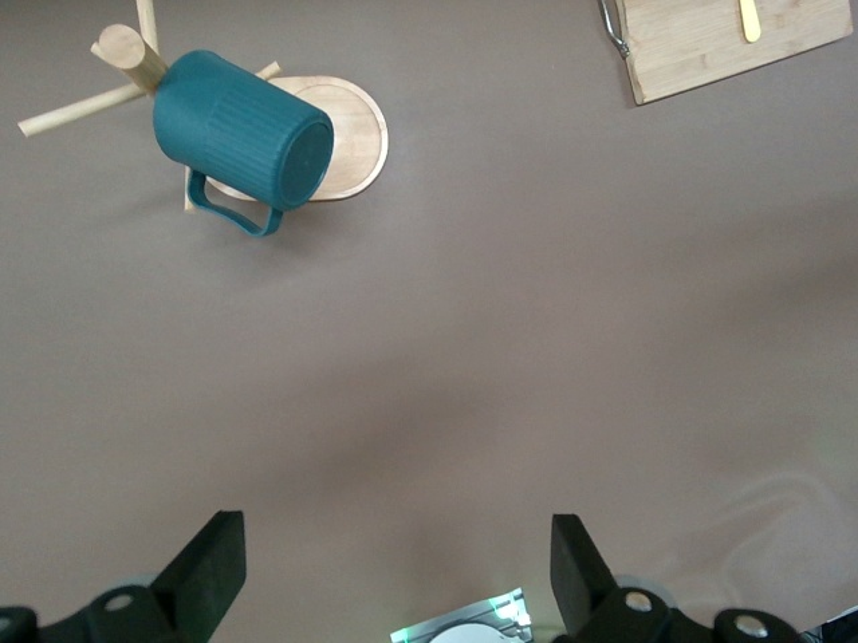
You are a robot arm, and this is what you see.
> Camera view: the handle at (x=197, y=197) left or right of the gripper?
left
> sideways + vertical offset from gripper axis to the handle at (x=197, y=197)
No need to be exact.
left 18 centimetres, then up 14 centimetres
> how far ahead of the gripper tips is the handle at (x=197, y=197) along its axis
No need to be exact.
around 26 centimetres
